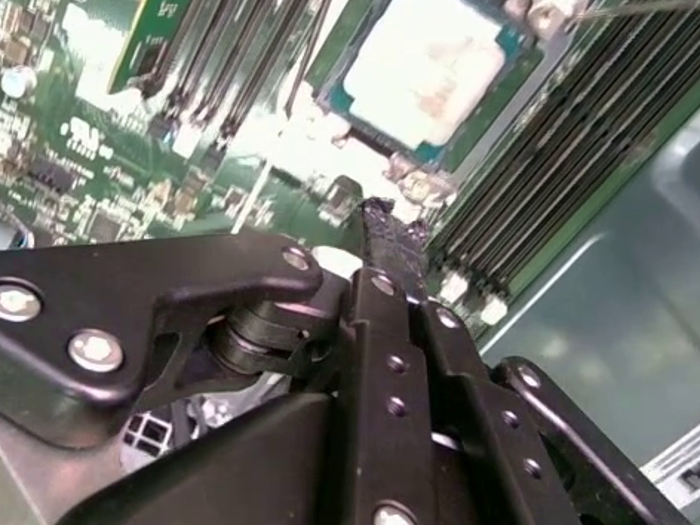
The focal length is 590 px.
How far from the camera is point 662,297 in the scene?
0.187 metres

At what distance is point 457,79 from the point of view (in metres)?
0.202

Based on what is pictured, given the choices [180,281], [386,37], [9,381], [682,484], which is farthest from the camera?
[386,37]

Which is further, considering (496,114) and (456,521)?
(496,114)

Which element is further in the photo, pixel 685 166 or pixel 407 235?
pixel 685 166

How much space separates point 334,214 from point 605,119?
0.343ft

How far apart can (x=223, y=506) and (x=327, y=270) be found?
0.071 m

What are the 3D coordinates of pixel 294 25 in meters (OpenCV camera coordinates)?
(-0.019, -0.079, 0.199)

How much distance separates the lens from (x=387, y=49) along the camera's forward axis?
0.646 ft

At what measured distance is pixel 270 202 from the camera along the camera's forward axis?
0.234 metres

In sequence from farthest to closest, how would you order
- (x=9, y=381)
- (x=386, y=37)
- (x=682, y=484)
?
(x=386, y=37) > (x=682, y=484) > (x=9, y=381)

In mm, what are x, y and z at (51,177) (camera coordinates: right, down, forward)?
(-117, -34, 228)

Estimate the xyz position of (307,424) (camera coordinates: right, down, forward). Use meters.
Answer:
(-0.006, 0.023, 0.081)

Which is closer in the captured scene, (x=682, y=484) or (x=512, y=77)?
(x=682, y=484)

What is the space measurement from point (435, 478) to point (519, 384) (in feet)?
0.159

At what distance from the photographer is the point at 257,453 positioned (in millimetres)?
72

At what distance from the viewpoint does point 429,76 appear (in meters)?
0.201

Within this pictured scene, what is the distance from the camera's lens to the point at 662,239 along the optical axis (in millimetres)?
200

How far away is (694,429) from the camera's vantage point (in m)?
0.153

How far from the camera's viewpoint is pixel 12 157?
8.82 inches

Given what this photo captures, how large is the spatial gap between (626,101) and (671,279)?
66 millimetres

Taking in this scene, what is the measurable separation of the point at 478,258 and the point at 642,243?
0.061 m
